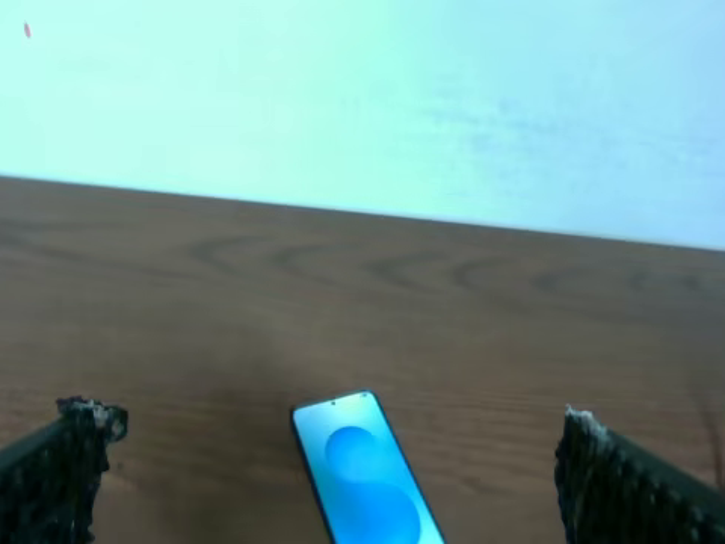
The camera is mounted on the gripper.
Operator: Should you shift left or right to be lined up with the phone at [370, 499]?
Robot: right
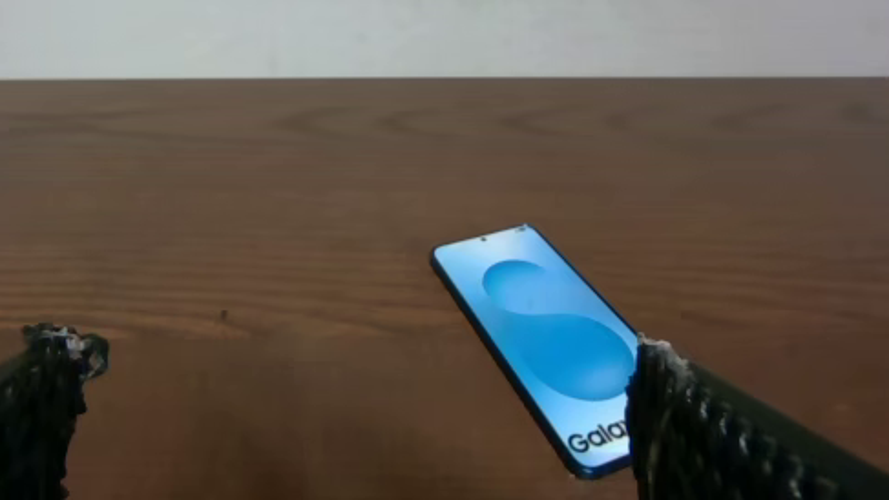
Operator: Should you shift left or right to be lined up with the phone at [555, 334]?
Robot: right
